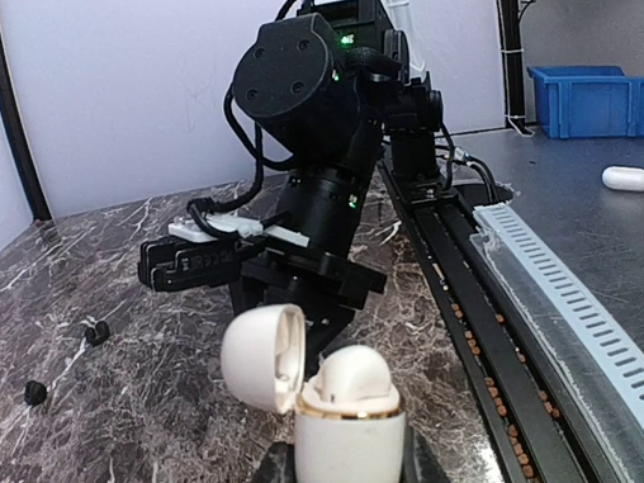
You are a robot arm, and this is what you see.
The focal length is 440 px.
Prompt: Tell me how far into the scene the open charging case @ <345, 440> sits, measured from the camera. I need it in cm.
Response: About 7.2 centimeters

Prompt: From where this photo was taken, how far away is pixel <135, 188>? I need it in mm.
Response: About 834 millimeters

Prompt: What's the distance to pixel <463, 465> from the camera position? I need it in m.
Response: About 0.210 meters

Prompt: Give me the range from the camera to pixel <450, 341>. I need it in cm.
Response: About 30.4 centimeters

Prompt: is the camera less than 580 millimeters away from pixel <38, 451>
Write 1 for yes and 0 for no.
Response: 1

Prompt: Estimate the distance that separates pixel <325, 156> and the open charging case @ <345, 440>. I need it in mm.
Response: About 207 millimeters

